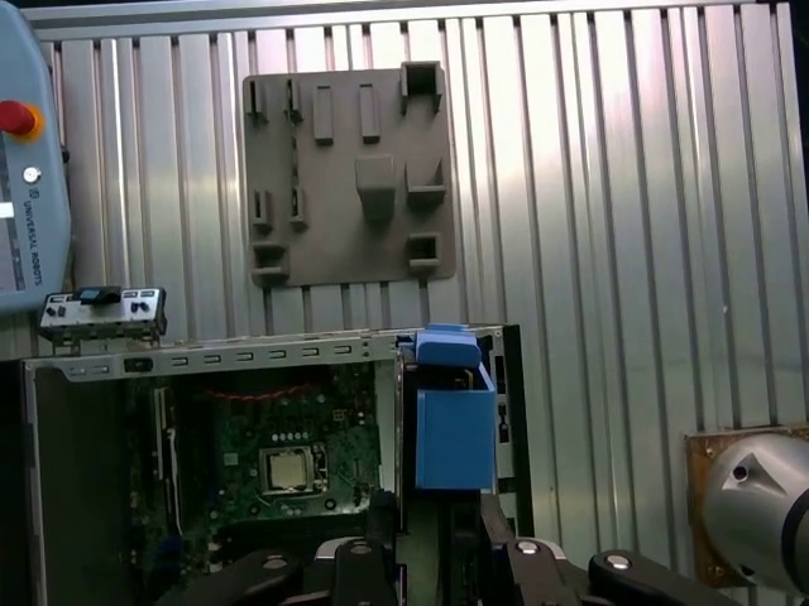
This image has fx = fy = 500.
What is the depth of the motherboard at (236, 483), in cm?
48.4
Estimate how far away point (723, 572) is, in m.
0.500
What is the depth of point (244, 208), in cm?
50.8
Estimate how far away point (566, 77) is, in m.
0.522
